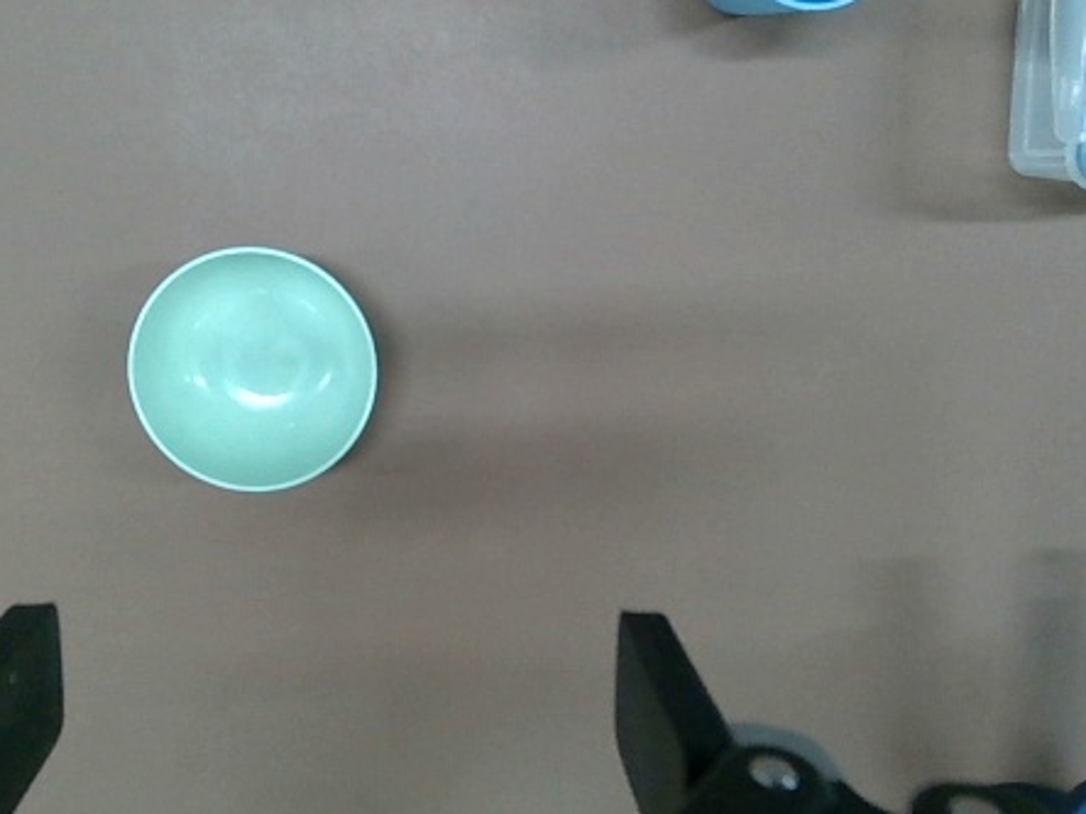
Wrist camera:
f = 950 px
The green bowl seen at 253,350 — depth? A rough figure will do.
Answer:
approx. 0.56m
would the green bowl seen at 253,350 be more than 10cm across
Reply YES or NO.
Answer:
YES
